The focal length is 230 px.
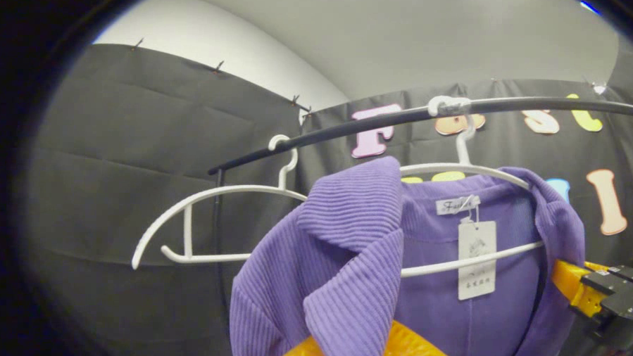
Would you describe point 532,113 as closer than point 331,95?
Yes

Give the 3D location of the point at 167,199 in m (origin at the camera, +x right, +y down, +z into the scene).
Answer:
(-0.669, 0.082, 0.838)

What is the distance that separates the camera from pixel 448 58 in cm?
185.3

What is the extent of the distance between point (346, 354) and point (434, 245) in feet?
0.596

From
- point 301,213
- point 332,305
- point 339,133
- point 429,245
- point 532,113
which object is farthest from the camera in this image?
point 532,113

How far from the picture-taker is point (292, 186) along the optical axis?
4.318 feet

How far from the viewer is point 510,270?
0.566 ft

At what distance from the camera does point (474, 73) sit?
1.872 meters

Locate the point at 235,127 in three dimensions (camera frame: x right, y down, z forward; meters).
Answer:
(-0.459, -0.324, 1.184)

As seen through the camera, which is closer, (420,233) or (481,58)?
(420,233)

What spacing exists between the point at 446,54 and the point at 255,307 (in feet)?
8.986

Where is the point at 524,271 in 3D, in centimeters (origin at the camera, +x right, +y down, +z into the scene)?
(24.8, 12.3, 16.2)

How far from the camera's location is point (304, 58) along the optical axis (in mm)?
2408

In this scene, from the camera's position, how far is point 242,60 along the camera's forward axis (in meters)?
1.606

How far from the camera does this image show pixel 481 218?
0.663 ft

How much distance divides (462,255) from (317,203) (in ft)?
0.576

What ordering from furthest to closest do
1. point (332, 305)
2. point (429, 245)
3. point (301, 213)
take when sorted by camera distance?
1. point (429, 245)
2. point (301, 213)
3. point (332, 305)

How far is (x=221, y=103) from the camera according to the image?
114.5 cm

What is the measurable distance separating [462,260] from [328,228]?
0.165 meters

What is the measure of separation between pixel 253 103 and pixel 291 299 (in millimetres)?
1382

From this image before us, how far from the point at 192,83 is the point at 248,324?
1328mm

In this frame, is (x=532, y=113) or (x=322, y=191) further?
(x=532, y=113)

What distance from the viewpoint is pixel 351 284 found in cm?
9.9
